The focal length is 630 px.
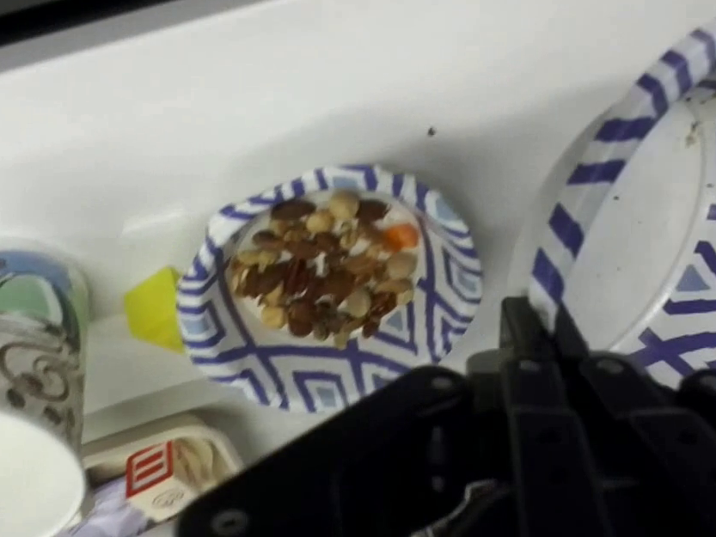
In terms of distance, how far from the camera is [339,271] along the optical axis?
33.8 centimetres

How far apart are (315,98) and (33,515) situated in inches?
8.03

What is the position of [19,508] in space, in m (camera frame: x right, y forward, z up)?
(-0.128, 0.252, -0.091)

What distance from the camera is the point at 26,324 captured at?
0.26 meters

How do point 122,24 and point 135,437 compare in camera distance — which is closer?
point 122,24

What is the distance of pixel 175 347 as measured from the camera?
0.36 metres

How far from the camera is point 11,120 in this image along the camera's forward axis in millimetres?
277

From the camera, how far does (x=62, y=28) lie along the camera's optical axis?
26.1 cm

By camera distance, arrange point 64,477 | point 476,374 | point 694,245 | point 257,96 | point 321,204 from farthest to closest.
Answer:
point 321,204, point 257,96, point 64,477, point 694,245, point 476,374

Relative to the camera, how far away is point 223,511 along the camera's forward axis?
0.09 metres

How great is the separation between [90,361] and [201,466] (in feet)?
0.30

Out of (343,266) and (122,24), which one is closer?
(122,24)

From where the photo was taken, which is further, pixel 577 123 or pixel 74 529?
pixel 74 529

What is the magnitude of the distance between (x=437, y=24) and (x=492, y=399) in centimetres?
20.6

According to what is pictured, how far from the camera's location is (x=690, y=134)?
0.20 m

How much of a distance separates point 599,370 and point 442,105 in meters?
0.20

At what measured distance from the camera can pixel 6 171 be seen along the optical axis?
0.29m

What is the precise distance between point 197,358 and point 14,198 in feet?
0.37

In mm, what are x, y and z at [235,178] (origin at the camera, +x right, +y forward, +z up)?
(-57, 307, 43)

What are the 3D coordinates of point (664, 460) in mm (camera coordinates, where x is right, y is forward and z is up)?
(45, 89, -28)

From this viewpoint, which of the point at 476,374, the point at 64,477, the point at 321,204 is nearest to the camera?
the point at 476,374

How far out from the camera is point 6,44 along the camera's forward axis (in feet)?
0.86

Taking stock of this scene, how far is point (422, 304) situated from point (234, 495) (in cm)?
25.8
